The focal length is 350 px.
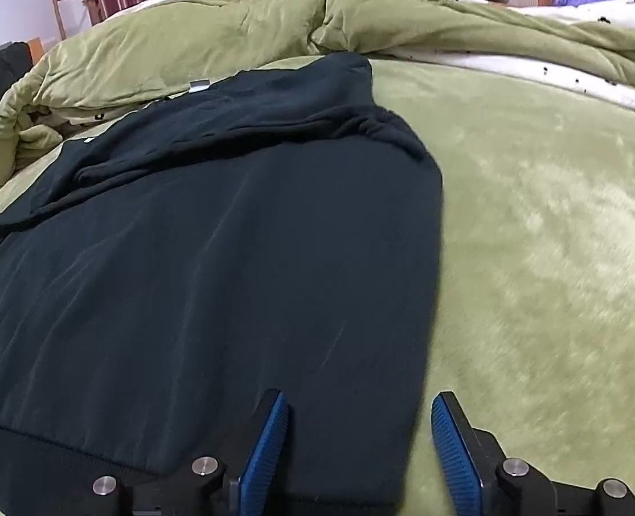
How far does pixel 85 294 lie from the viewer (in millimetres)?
190

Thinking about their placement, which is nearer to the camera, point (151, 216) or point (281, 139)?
point (151, 216)

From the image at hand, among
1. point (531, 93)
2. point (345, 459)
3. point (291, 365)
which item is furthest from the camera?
point (531, 93)

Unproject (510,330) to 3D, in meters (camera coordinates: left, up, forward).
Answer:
(-0.083, -0.029, 0.134)

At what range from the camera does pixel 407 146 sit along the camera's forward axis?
0.237m

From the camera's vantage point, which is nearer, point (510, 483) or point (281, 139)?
point (510, 483)

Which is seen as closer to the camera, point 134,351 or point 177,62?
point 134,351

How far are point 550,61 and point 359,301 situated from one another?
55.2cm

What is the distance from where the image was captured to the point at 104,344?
0.157 metres

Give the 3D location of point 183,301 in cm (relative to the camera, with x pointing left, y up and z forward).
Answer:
(6.8, -2.0, 16.7)

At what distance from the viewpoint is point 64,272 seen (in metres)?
0.219

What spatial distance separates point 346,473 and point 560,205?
0.207 m

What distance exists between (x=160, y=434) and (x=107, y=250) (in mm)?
153

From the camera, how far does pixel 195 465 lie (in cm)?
7.2

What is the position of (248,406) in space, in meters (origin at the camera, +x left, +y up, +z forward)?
(0.028, -0.056, 0.124)

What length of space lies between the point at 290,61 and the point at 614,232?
22.21 inches

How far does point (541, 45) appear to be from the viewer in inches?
15.64

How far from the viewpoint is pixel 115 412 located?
0.420 ft

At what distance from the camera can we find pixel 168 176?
11.54 inches

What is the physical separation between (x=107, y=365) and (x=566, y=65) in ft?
2.201

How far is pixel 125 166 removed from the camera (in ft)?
1.062

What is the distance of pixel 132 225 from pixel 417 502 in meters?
0.249

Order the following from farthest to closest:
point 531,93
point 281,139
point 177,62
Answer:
1. point 177,62
2. point 531,93
3. point 281,139
